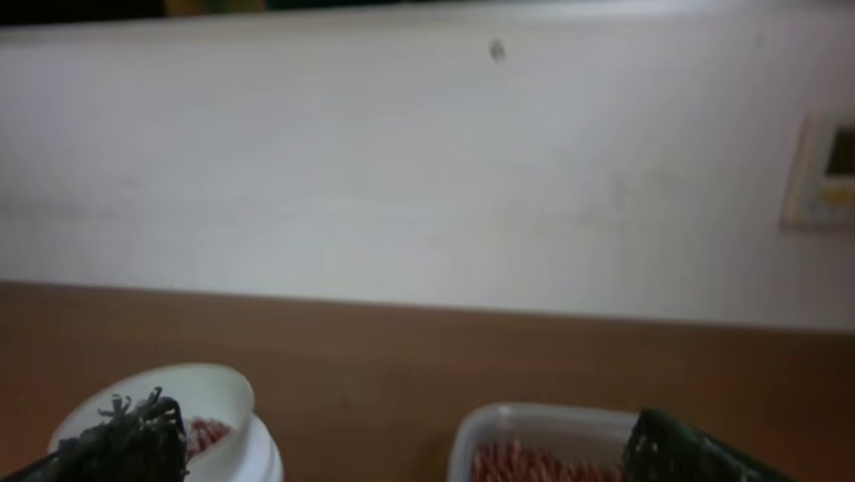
1. Left/right offset of the round white bowl located at column 208, row 387 with respect to the end effector?
left by 161mm
2. What distance is the round white bowl located at column 208, row 387 from the camera at?
362mm
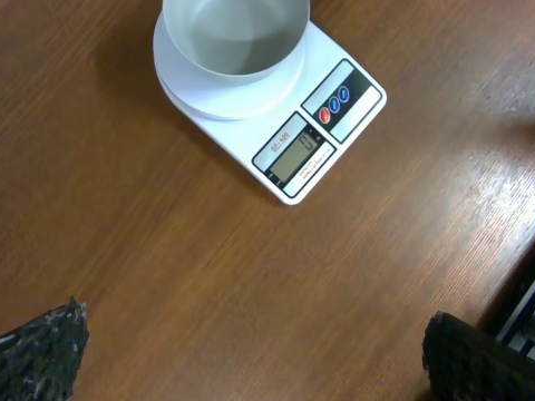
3. Left/right offset of the scale located at column 284, row 121 with respect to the end effector?
right by 23mm
4. What distance is the scale located at column 284, row 121 from the camera at?
350mm
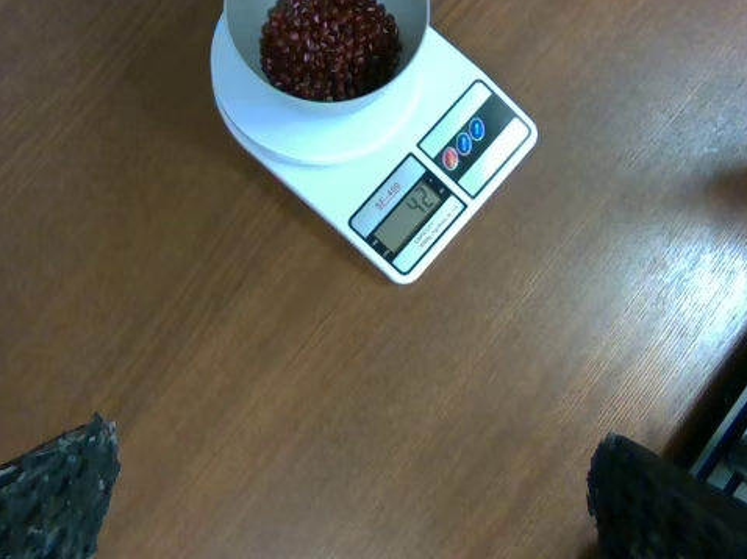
5. Left/right offset of the scale located at column 394, row 167 with respect to the end effector?
right by 22mm
6. What distance is the scale located at column 394, row 167 from the camera at?
352mm
